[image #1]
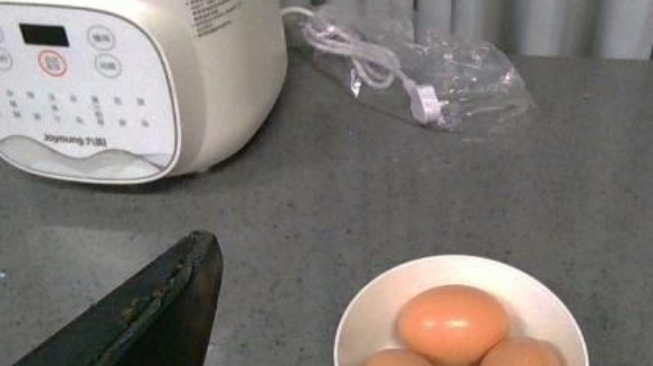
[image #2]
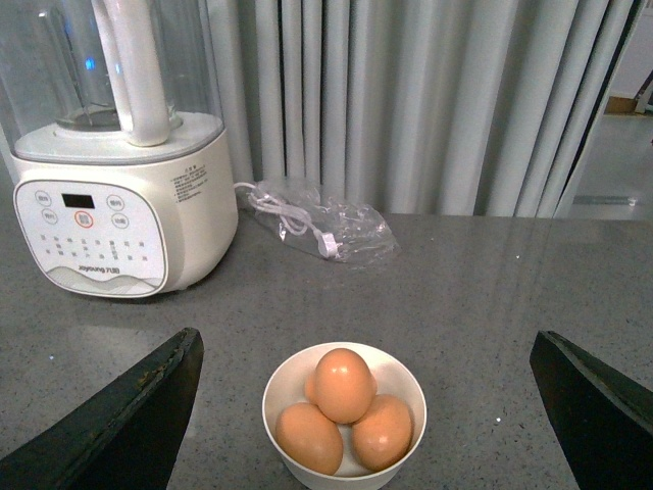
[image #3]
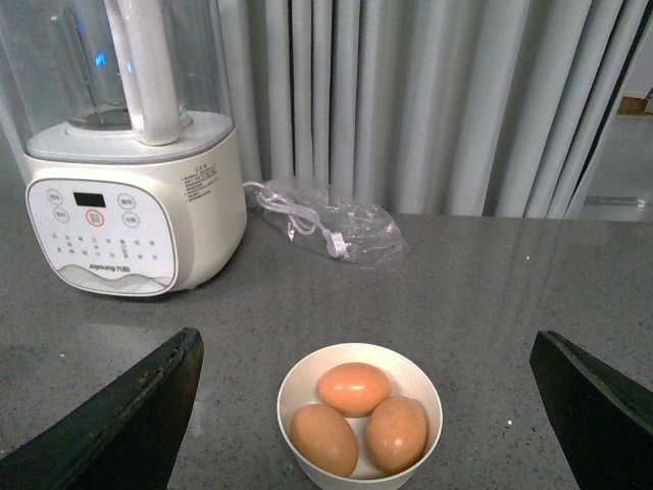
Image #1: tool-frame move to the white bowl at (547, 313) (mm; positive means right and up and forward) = +59, -177, +147
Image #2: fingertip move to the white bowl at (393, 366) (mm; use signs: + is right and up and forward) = +45, -174, +161
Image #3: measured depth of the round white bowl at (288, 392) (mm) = 303
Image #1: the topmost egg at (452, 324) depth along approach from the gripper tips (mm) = 138
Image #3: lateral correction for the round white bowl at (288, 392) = left
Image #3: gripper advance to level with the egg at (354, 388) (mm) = 138
